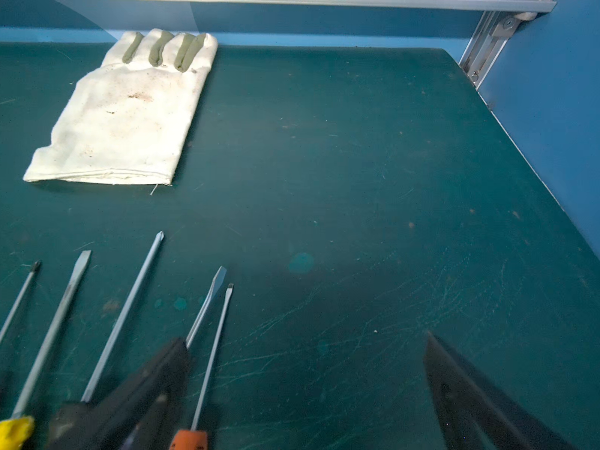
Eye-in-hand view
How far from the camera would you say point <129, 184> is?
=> It's 22.4 cm away.
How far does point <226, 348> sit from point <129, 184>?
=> Around 16.2 cm.
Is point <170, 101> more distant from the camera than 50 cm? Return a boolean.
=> False
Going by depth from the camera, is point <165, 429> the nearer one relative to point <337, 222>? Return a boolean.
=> True
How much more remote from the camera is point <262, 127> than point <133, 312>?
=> 10.4 cm more distance.
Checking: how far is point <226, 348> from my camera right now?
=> It's 16.2 cm away.
